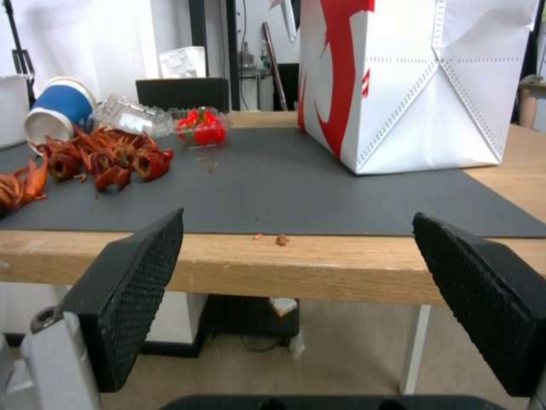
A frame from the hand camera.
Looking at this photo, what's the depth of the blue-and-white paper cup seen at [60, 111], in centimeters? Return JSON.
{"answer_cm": 42.4}

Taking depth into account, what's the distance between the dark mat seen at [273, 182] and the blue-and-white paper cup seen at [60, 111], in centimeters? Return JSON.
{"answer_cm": 35.9}

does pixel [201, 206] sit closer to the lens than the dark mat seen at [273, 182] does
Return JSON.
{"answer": true}

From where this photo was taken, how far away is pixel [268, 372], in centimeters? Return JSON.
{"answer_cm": 110.9}

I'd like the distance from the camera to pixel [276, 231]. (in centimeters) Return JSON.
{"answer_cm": 22.5}

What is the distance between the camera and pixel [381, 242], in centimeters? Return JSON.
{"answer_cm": 20.7}

